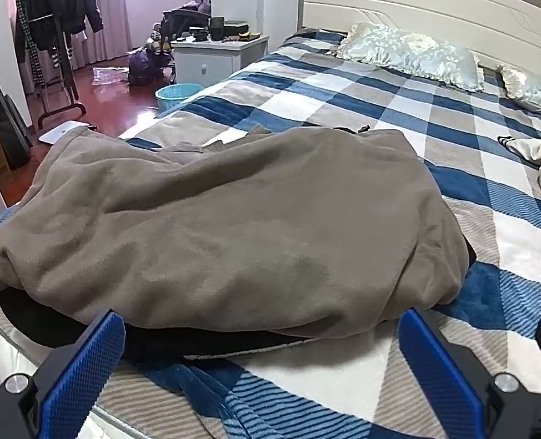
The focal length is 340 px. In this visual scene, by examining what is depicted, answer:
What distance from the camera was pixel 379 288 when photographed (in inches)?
11.43

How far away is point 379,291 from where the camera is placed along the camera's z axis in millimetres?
289

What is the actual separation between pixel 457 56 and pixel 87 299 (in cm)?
172.1

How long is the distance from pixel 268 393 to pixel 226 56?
1752 millimetres

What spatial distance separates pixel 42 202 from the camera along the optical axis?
0.27 m

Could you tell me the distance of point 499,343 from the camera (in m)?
0.31

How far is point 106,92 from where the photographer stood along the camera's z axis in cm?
251.0

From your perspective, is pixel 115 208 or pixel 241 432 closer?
pixel 241 432

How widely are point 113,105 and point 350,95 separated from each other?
1967mm

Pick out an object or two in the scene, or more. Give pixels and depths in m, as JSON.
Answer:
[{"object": "clothes rack", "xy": [60, 40], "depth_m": 1.844}, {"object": "large grey-brown garment", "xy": [229, 230], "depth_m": 0.329}]

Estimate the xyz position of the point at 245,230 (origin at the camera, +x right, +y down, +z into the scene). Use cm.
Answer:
(-2.4, 1.1, 33.0)

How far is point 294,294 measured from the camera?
288 mm

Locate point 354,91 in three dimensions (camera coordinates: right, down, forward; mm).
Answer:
(275, -417, 1043)

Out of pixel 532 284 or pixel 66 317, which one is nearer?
pixel 66 317

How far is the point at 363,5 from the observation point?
1534mm

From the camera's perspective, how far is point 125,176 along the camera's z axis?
0.32 m

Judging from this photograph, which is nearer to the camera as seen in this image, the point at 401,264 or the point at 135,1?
the point at 401,264

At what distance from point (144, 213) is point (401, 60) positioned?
1451 millimetres
